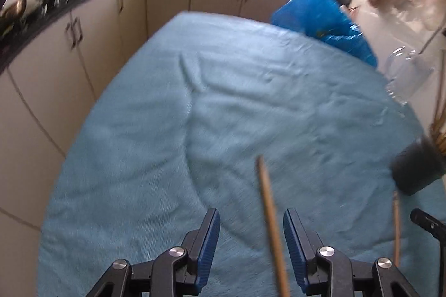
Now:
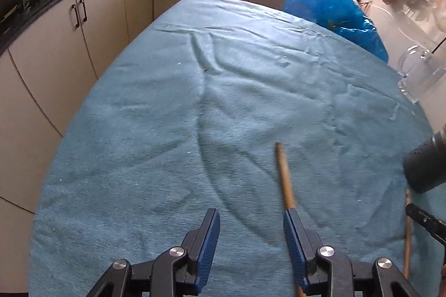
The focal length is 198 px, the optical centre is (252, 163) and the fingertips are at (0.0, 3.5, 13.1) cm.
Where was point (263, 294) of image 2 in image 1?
[247, 294]
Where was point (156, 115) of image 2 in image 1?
[149, 134]
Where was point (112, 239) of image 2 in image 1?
[112, 246]
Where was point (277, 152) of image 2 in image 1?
[259, 165]
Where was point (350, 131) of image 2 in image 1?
[333, 139]
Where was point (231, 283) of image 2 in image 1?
[217, 284]
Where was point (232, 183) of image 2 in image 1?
[217, 195]
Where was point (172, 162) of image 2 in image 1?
[163, 177]
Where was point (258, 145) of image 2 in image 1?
[241, 159]
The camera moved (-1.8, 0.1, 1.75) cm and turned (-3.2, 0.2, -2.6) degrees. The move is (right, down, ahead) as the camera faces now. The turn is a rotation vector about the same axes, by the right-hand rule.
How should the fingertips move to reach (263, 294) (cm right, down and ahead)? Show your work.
In image 1: (247, 294)
Lens distortion: too large to triangulate
Depth by eye ≈ 13.3 cm
Right of the camera ≈ 0.9 cm
Down from the camera ≈ 10.5 cm
From the fingertips = (right, down, depth) − fingertips = (0.9, 10.5, 13.3) − (0.0, 3.5, 13.1) = (0.9, 7.0, 0.2) cm
Between the fingers? no
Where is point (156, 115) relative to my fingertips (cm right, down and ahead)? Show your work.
In image 1: (149, 134)
Lens distortion: too large to triangulate
Depth by eye ≈ 17.7 cm
Right of the camera ≈ -9.6 cm
Down from the camera ≈ -4.8 cm
From the fingertips = (right, down, depth) − fingertips = (-9.6, -4.8, 17.7) − (0.0, 3.5, 13.1) = (-9.6, -8.3, 4.6) cm
Between the fingers? no
